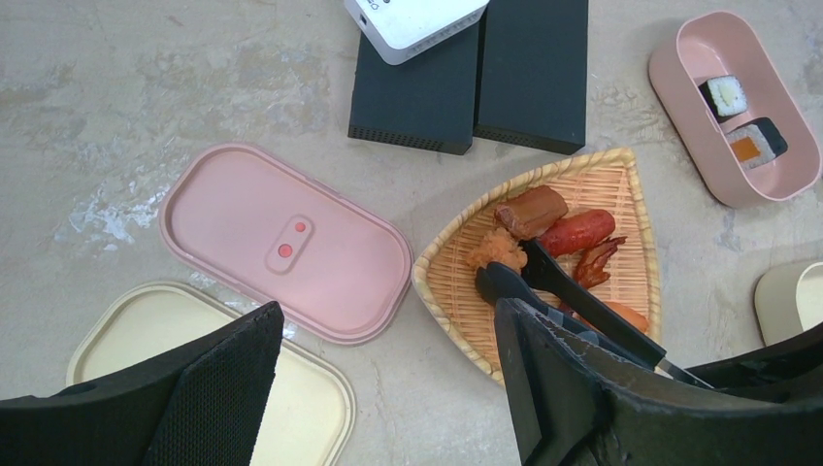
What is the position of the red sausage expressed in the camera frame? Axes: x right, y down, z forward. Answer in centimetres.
(12.9, -0.3, 33.3)
